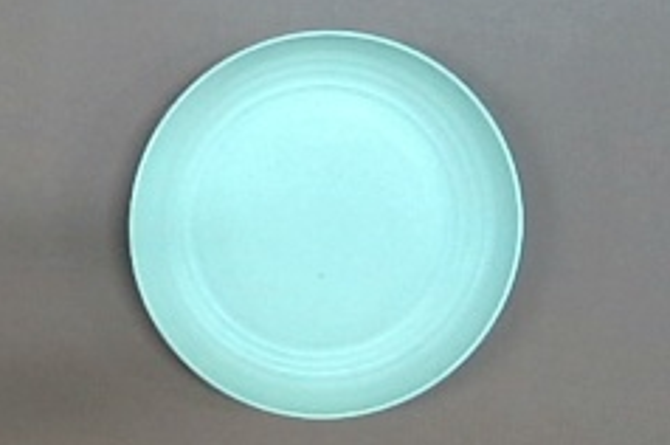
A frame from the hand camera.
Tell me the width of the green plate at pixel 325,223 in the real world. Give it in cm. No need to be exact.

The real-world width of the green plate at pixel 325,223 is close to 23 cm.

